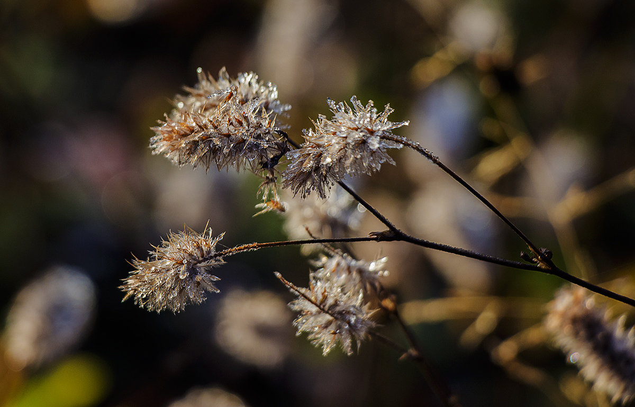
(1) Longest side of the thin dark branch near [469, 189] — how long, in cm?
Solution: 2.2
(2) Along whichever side is longest, how long is the backlit seed head near [175, 272], in cm?
Solution: 1.3
(3) Could you tell me the width of the spiky seed pod near [223, 125], in cm?
Solution: 1.1
